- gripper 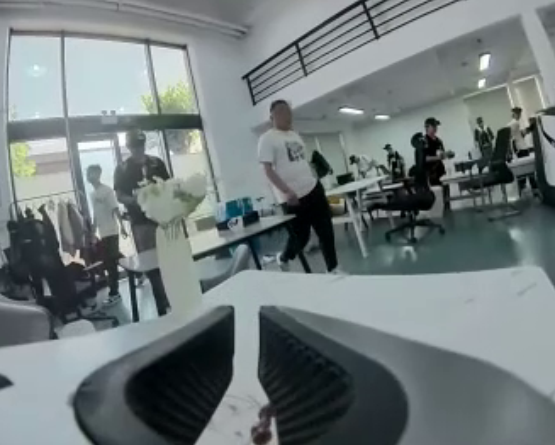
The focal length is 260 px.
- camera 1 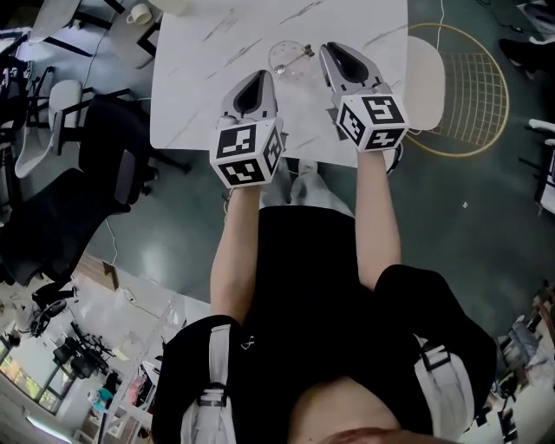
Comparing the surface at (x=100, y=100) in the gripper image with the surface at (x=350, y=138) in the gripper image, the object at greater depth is the surface at (x=350, y=138) in the gripper image.
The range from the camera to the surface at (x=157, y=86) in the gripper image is 4.1 meters.
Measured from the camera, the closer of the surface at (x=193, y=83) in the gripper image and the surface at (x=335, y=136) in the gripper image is the surface at (x=193, y=83) in the gripper image.
